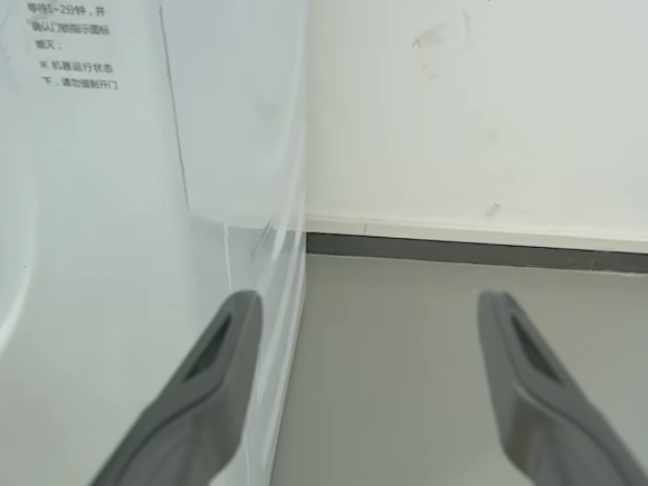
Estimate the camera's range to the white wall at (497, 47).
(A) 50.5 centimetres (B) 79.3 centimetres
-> (B) 79.3 centimetres
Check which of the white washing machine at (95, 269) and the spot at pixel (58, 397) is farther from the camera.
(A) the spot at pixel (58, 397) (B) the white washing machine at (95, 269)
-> (A) the spot at pixel (58, 397)
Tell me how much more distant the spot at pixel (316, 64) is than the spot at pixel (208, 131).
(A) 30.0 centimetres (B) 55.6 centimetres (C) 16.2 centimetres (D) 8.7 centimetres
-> (B) 55.6 centimetres
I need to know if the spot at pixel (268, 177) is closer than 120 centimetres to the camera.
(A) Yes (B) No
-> (A) Yes
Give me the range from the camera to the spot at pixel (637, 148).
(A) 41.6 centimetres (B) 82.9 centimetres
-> (B) 82.9 centimetres
